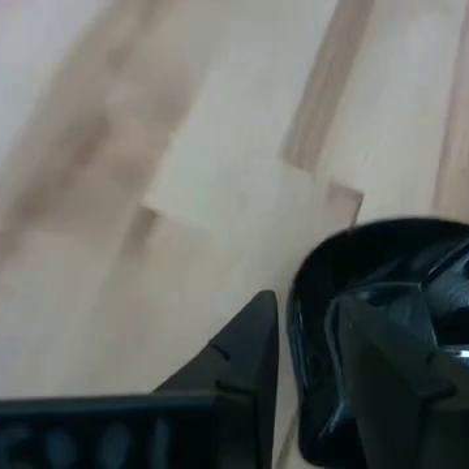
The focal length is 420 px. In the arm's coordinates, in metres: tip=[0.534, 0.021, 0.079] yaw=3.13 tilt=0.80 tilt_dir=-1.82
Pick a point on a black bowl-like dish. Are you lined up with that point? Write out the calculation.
Black bowl-like dish: at (412, 265)
Going straight down, the gripper lands at: (268, 349)
Offset right in the picture ≈ 0.044 m
Offset up in the picture ≈ 0.025 m
Picture right, in the arm's axes = (cos(yaw), sin(yaw)) = (cos(3.13), sin(3.13)) = (-1.000, 0.012)
Picture up, in the arm's axes = (-sin(yaw), cos(yaw)) = (-0.012, -1.000)
Move = offset right × picture right + offset up × picture up = 0.044 × (-1.000, 0.012) + 0.025 × (-0.012, -1.000) = (-0.044, -0.024) m
Goal = tip + move = (0.534, 0.021) + (-0.044, -0.024) = (0.490, -0.003) m
Distance to move = √((-0.044)² + (-0.024)²) = 0.050 m
Lined up (within 0.02 m)? 0.050 ≥ 0.02, so no
